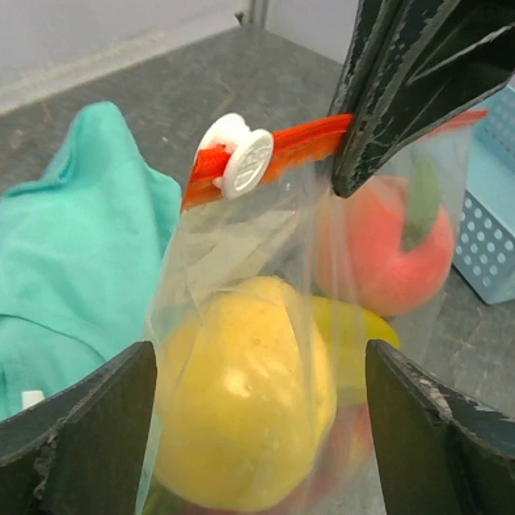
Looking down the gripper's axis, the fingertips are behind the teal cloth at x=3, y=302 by 14.8 centimeters.
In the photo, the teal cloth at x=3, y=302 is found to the left of the gripper.
